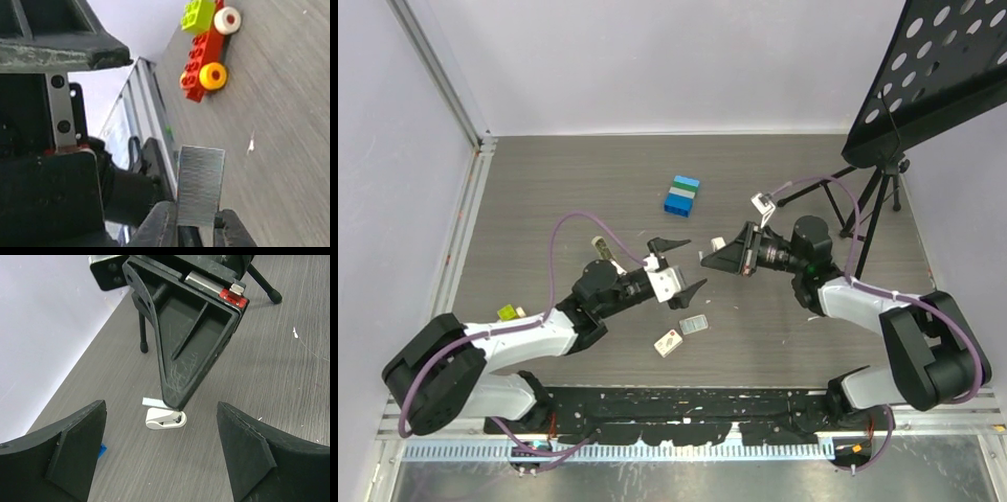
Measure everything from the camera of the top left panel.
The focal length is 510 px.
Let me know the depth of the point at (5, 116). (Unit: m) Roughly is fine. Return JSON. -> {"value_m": 0.22}
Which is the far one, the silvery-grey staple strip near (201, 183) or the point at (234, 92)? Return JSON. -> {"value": "point at (234, 92)"}
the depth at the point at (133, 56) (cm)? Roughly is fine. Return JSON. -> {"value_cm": 83}
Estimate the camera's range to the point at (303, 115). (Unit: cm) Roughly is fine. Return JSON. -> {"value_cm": 40}
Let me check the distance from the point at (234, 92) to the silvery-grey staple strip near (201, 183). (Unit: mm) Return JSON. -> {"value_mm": 382}
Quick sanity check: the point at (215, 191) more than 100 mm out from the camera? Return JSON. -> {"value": true}
